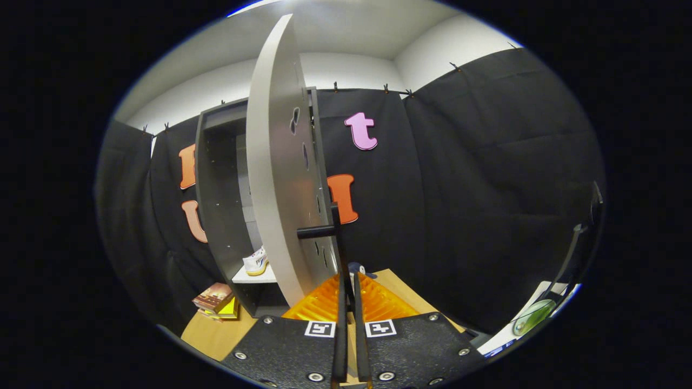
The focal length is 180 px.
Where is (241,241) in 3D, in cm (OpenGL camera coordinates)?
(-41.4, -17.2, -56.4)

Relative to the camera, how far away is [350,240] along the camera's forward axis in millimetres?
853

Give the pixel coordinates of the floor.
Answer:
(216, 335)

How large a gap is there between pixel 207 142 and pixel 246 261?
1.463 feet

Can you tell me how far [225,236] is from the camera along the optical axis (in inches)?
17.88

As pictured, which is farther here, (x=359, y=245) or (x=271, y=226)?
(x=359, y=245)

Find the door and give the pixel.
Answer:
(275, 173)

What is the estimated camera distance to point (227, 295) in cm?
53.1

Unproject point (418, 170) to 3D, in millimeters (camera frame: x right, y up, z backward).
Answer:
(365, 191, -903)

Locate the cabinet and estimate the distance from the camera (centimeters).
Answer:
(216, 189), 44.9 centimeters

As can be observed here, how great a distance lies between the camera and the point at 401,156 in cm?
87.8

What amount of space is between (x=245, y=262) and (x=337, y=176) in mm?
575

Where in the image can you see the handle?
(319, 231)

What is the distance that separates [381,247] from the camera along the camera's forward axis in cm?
89.0

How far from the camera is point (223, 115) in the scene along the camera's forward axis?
373 millimetres

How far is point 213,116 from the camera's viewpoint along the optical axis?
14.26 inches

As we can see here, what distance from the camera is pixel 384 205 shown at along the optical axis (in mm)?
875

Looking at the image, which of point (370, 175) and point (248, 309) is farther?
point (370, 175)

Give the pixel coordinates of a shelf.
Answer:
(254,278)

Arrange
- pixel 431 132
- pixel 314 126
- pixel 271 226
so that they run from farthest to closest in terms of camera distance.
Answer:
pixel 431 132
pixel 314 126
pixel 271 226

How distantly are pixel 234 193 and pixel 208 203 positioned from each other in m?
0.208

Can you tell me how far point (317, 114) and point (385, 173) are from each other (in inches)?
21.74
